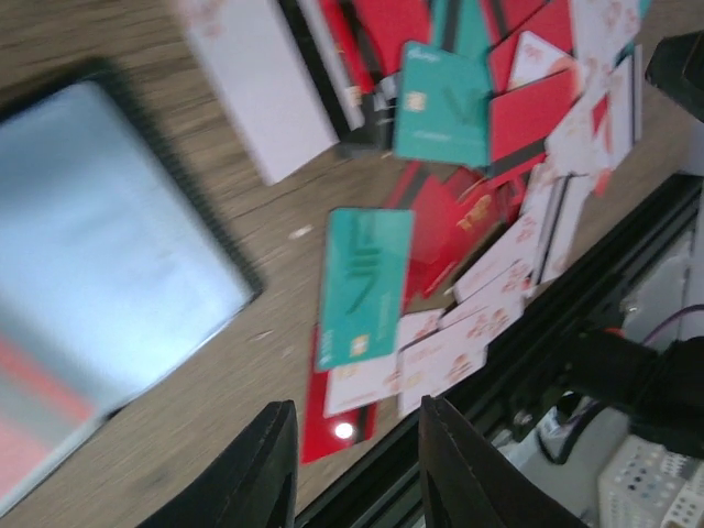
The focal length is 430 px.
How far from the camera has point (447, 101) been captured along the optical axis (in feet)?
0.746

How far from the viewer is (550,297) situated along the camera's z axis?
37.5 centimetres

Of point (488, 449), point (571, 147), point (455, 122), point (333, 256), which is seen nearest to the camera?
point (488, 449)

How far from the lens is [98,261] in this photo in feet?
0.464

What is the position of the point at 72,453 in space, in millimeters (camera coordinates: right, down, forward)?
(-110, 72, 164)

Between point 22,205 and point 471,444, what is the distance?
5.44 inches

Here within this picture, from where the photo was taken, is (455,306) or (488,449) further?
(455,306)

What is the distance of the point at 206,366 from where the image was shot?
18.9 cm

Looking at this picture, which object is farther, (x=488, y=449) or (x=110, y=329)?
(x=110, y=329)

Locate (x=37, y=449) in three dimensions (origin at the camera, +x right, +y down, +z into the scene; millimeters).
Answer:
(-108, 62, 145)

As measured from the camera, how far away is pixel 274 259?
19.6cm

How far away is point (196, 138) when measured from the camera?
161 millimetres

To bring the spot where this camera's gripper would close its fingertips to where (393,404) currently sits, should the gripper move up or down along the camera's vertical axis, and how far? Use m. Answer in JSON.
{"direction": "down", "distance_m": 0.053}

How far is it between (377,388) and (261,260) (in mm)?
117

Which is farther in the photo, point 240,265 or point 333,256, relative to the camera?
point 333,256

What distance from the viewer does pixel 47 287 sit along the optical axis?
13.4cm

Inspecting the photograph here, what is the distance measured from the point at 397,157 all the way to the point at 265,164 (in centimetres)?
7.4

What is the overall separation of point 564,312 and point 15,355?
396 mm

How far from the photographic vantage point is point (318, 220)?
20.5cm

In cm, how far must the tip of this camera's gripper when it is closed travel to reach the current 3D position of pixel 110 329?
10.3

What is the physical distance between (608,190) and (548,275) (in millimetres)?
107

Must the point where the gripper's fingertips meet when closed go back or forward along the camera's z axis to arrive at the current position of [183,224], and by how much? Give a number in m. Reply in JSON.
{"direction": "forward", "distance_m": 0.061}

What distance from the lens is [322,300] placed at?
218mm

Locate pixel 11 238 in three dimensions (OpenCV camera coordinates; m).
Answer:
(-0.102, -0.009, 0.126)

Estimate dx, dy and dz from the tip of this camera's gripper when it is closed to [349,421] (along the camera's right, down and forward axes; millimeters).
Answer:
(-5, 57, 160)

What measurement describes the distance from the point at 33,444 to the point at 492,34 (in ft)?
0.917

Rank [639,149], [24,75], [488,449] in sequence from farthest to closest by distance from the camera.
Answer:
[639,149] → [24,75] → [488,449]
